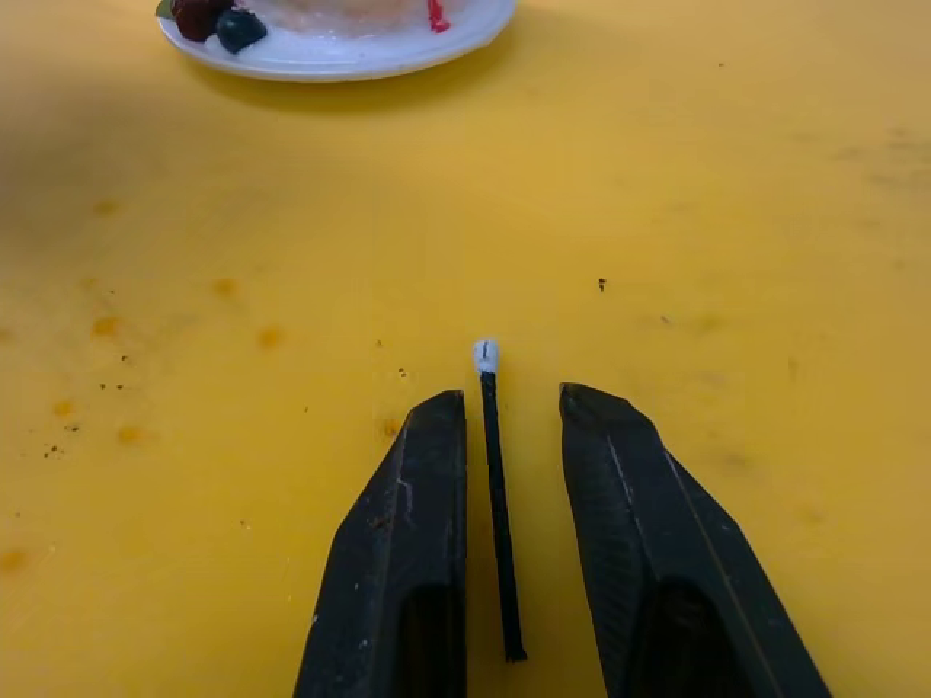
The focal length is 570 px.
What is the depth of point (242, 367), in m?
0.114
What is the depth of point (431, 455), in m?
0.080
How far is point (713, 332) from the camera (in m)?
0.121
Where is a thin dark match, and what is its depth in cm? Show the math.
Pixel: (496, 508)
Edges: (484, 339), (513, 661)
Span in the image = sqrt((513 - 484)^2 + (661 - 339)^2) = 323 px
Real span ≈ 5.8 cm
Depth = focal length * real span / span in the image = 570 * 5.8 / 323 = 10.2 cm
